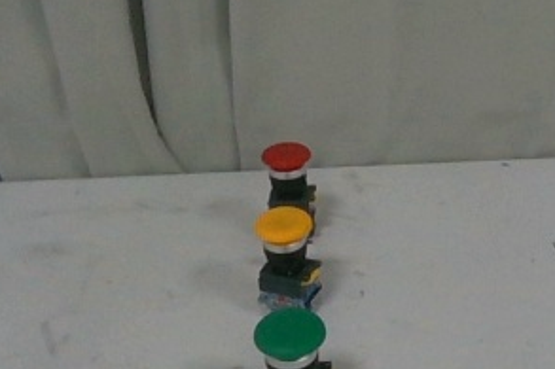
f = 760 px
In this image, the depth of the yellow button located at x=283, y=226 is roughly 49.1 centimetres.
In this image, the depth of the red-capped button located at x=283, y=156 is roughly 58.3 centimetres.
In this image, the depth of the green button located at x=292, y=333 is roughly 40.2 centimetres.
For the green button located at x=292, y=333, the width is 3.7 centimetres.
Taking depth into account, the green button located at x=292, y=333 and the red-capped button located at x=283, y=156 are 21.3 centimetres apart.
